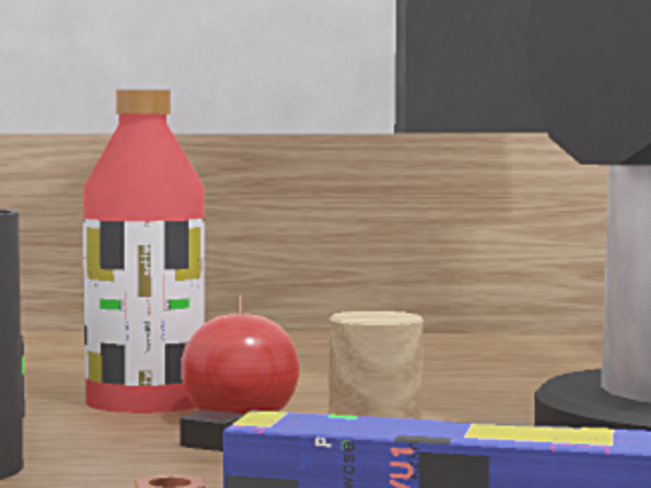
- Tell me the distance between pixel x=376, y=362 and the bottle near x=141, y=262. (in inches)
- Straight line: 8.2 inches.
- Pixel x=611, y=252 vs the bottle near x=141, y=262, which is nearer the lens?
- Pixel x=611, y=252 sits closer.
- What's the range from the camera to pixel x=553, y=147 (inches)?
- Roughly 46.1 inches from the viewpoint.
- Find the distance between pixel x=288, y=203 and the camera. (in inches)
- Approximately 46.1 inches.
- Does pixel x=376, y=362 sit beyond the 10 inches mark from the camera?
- yep
